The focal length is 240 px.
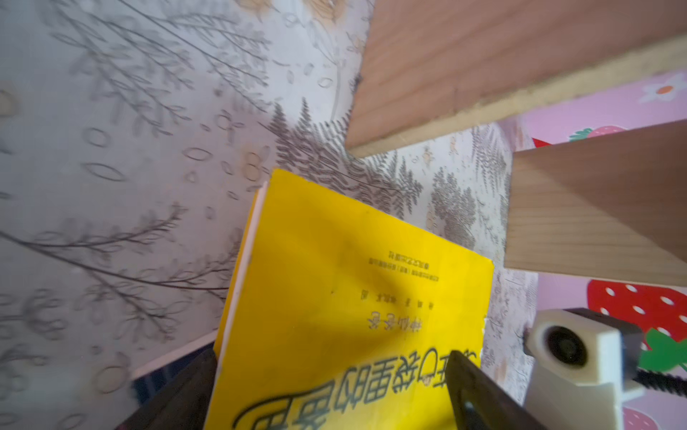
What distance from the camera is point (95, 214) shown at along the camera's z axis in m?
0.09

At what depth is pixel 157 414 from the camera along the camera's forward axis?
0.06 m

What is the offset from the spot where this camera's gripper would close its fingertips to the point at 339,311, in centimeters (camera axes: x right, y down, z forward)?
(0.3, -1.7, 0.9)

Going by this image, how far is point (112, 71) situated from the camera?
8.8cm

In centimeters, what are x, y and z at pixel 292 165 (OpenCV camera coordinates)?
(-2.3, -3.2, 13.7)

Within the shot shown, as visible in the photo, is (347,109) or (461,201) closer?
(347,109)

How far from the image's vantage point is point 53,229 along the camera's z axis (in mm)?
78

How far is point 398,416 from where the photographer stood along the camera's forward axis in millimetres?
127

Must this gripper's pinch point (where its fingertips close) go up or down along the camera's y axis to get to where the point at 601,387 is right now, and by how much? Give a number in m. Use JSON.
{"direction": "down", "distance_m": 0.030}

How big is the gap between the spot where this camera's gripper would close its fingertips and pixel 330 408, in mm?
22

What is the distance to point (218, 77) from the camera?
11.1 centimetres

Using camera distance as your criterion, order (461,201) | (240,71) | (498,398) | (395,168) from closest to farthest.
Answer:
(498,398)
(240,71)
(395,168)
(461,201)

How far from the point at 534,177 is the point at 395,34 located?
38.7 cm

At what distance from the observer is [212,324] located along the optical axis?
0.11 meters

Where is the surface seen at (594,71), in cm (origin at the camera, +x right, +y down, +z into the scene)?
(8.3, -4.6, 7.6)

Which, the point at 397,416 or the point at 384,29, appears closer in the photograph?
the point at 397,416

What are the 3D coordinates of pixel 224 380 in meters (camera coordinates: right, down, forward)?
(-0.035, 0.047, 0.078)

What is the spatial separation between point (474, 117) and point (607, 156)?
39.4 centimetres

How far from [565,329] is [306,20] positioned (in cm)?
23.3

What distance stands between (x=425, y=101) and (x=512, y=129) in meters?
0.43

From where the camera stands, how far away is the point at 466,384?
0.261ft

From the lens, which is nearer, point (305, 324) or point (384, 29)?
point (305, 324)

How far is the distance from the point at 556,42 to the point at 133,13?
15.5 centimetres

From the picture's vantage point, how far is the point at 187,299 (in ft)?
0.34

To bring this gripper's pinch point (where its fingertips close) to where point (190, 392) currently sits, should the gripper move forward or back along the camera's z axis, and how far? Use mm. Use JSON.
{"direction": "back", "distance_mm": 20}

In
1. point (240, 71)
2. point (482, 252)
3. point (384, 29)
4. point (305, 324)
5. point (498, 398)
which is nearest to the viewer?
point (498, 398)

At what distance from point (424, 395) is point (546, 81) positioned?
154mm
